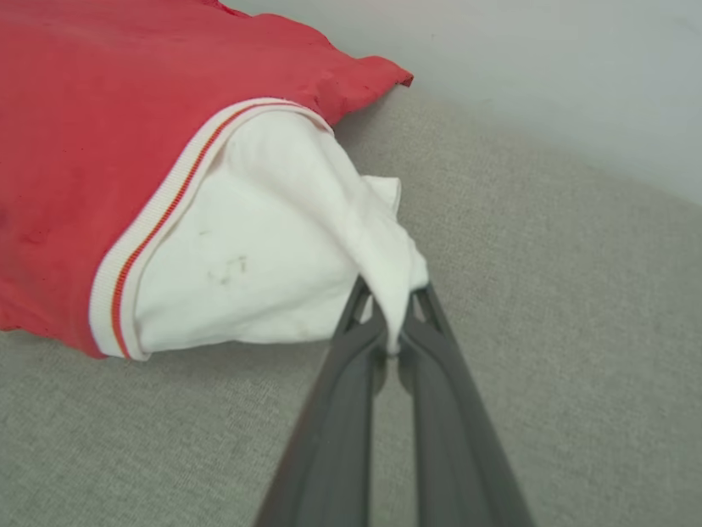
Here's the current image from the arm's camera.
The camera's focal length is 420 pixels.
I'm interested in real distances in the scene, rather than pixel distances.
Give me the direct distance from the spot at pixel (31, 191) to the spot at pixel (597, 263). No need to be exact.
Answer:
0.31 meters.
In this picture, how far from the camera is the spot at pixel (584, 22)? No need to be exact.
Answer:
0.38 meters.
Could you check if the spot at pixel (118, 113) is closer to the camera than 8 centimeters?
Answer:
No.
